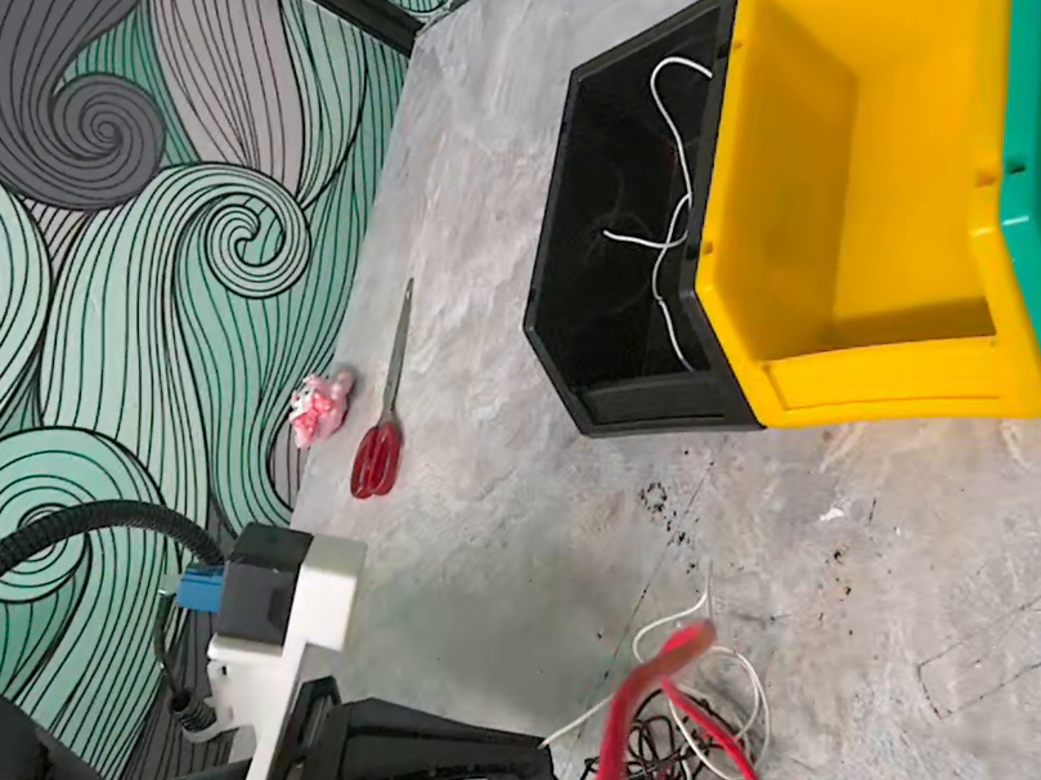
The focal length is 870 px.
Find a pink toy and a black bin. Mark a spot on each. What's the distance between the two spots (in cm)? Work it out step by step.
Pink toy: pixel (324, 393), depth ≈ 73.8 cm
Black bin: pixel (598, 328), depth ≈ 45.8 cm
Difference in the image plane ≈ 23.8 cm
Depth difference = 73.8 − 45.8 = 28.0 cm
Distance = √(difference in the image plane² + depth difference²) = √(23.8² + 28.0²) = 36.7 cm
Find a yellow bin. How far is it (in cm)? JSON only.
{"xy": [856, 274], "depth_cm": 38.3}
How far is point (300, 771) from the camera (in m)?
0.317
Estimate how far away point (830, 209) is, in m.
0.393
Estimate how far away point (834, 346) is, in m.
0.380
